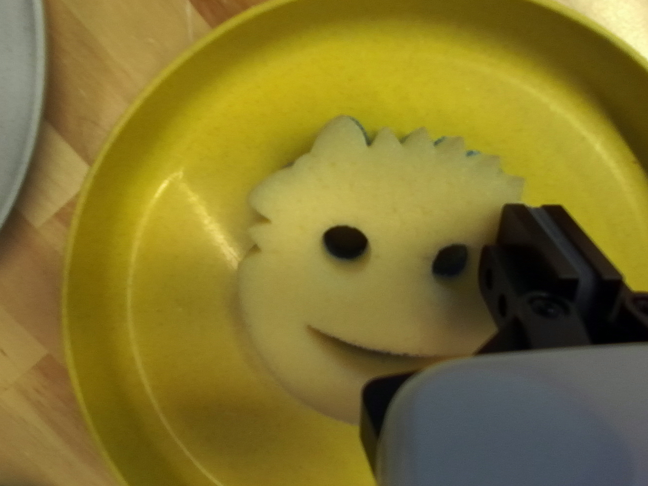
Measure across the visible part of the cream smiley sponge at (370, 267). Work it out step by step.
Actual size ≈ 9.7 cm
Edges: (340, 419), (396, 137)
Apparent size = √((396 - 340)² + (419 - 137)²) = 288 px
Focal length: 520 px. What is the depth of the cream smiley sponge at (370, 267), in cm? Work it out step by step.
Depth = focal length · actual size / apparent size = 520 · 9.7 / 288 = 17.5 cm
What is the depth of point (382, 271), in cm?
16.9
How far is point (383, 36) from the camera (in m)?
0.19
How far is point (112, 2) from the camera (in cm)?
18.8
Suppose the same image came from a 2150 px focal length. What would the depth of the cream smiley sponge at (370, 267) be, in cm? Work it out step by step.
Depth = focal length · actual size / apparent size = 2150 · 9.7 / 288 = 72.4 cm
